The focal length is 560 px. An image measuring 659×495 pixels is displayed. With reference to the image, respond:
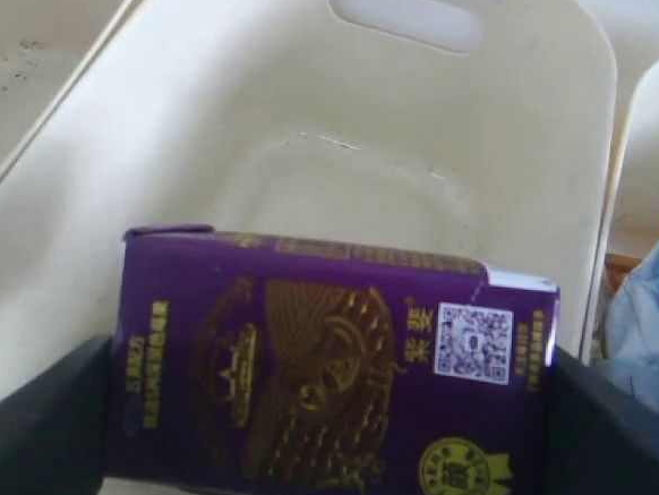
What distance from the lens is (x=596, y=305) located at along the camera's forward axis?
0.161 metres

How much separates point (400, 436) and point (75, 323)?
17.7 centimetres

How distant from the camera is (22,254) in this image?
186 millimetres

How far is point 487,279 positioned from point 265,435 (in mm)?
45

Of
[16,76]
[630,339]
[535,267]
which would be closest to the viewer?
[630,339]

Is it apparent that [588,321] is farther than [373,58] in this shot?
No

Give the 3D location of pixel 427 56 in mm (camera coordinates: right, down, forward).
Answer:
(48, -94, 273)

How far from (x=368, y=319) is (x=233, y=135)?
23.6 cm

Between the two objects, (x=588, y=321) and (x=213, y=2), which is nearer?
(x=588, y=321)

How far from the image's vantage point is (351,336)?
3.69 inches

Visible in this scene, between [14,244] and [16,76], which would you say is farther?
[16,76]

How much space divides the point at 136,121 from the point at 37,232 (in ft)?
0.205

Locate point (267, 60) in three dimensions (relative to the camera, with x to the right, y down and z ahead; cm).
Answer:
(-3.2, -9.7, 28.7)

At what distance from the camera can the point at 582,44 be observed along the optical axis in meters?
0.221

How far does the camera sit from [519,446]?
7.8 centimetres

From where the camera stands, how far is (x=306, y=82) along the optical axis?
1.000ft

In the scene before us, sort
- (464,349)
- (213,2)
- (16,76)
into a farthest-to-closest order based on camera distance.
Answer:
(16,76)
(213,2)
(464,349)

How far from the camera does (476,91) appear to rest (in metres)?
0.273

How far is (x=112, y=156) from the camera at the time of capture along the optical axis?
0.220 meters

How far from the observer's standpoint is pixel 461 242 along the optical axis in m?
0.312

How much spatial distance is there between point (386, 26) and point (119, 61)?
0.429 ft

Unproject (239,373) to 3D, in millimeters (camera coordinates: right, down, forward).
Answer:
(-15, 21, 94)

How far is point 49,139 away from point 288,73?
0.146m
